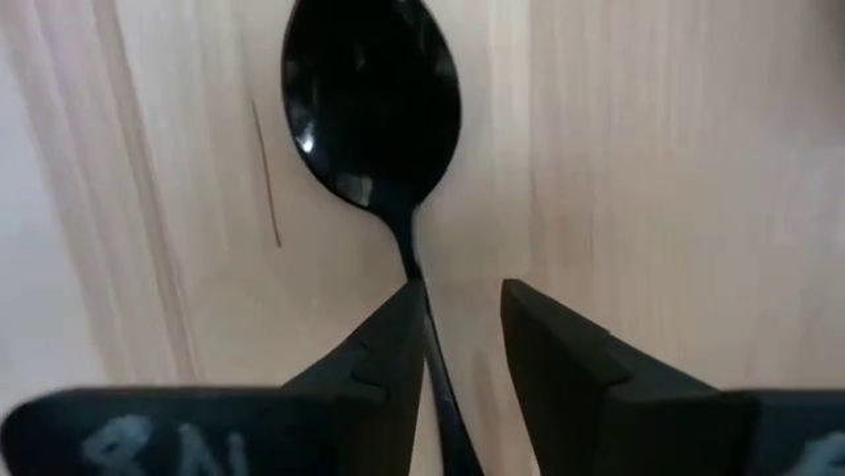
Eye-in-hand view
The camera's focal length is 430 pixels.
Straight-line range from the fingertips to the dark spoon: six centimetres.
